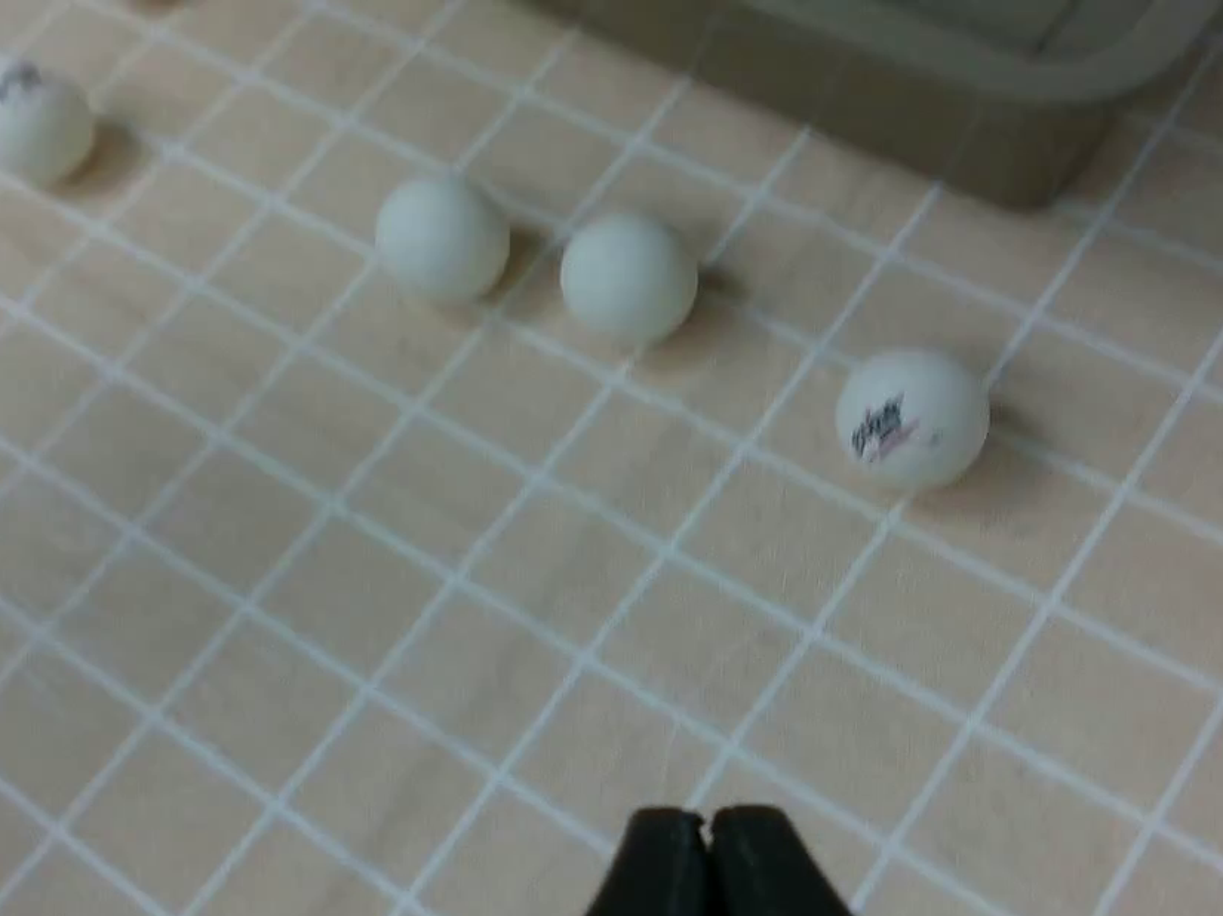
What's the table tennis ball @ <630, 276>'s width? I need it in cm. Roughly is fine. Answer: 4 cm
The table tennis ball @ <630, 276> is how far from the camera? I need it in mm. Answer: 375 mm
